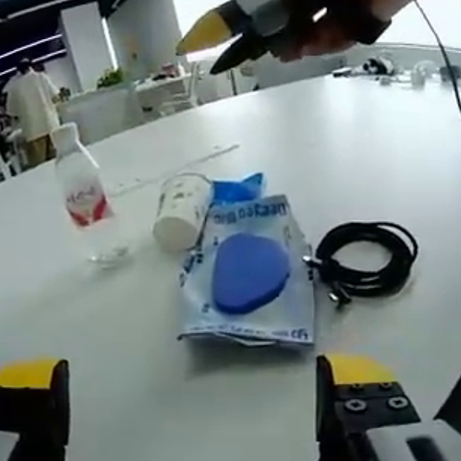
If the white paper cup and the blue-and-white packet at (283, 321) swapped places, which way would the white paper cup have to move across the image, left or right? right
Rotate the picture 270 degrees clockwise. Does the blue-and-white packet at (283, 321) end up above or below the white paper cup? above
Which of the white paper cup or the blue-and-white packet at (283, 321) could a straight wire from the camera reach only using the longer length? the white paper cup
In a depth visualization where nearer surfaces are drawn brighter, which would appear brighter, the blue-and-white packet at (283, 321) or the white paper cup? the blue-and-white packet
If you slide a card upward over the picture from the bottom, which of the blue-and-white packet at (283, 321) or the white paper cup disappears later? the white paper cup
